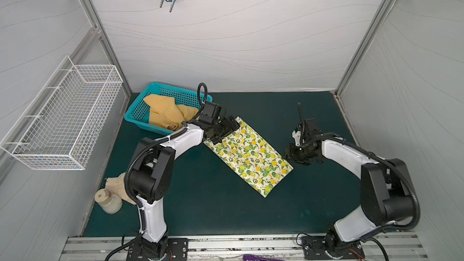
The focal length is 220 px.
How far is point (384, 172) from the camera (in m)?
0.509
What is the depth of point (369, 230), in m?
0.550
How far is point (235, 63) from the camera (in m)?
1.128
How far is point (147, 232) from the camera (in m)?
0.609
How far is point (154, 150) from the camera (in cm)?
55.0
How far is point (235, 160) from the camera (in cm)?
94.3
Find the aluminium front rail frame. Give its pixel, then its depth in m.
(217, 250), 0.766 m
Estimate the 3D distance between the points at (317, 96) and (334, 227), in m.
0.753
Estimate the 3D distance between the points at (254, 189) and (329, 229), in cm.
29.2
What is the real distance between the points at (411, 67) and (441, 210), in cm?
53.3
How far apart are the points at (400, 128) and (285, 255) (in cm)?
62.4
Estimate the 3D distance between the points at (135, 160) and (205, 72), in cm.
76.0
